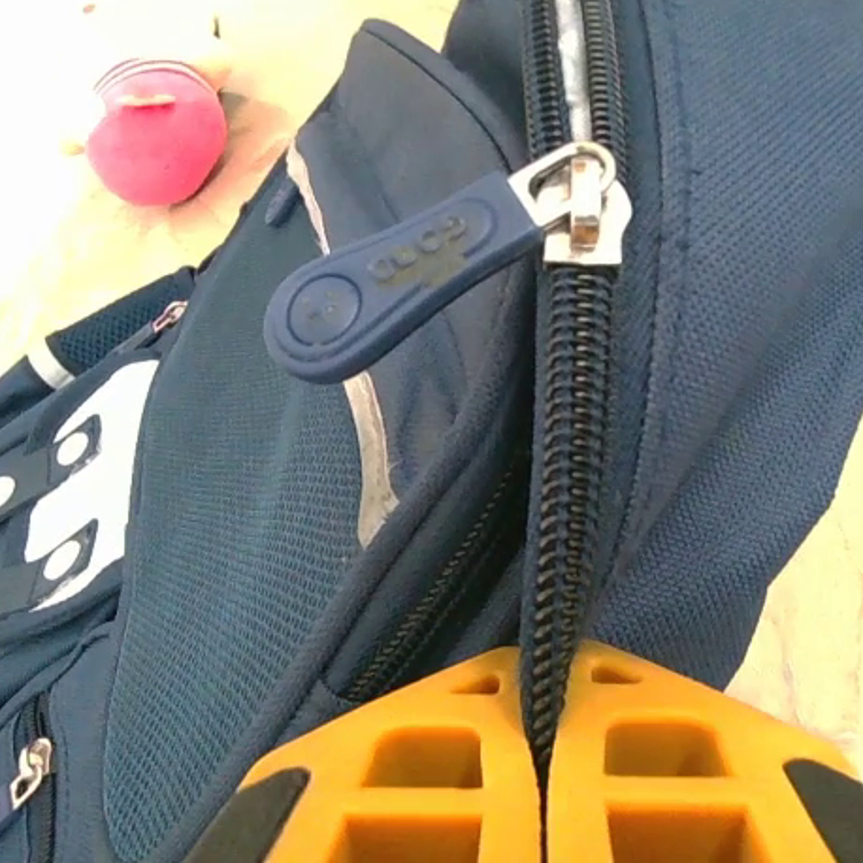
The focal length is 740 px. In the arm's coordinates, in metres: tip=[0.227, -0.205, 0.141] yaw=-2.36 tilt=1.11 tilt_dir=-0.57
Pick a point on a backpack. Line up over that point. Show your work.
Backpack: at (517, 368)
Spot straight below the gripper: (747, 807)
Gap right in the image ≈ 0.005 m, after correcting for the viewing angle (in raw pixels, the point is left of the landing spot)
Gap up in the image ≈ 0.033 m
Image right, in the arm's axes = (cos(yaw), sin(yaw)) = (cos(-2.36), sin(-2.36)) = (-0.710, -0.704)
Image up, in the arm's axes = (-sin(yaw), cos(yaw)) = (0.704, -0.710)
Move = gap right × image right + gap up × image up = 0.005 × (-0.710, -0.704) + 0.033 × (0.704, -0.710) = (0.020, -0.027) m
Target = tip + move = (0.227, -0.205) + (0.020, -0.027) = (0.247, -0.232) m
Length of the move = √(0.020² + (-0.027)²) = 0.034 m
Lined up already (within 0.02 m)? 0.034 ≥ 0.02, so no
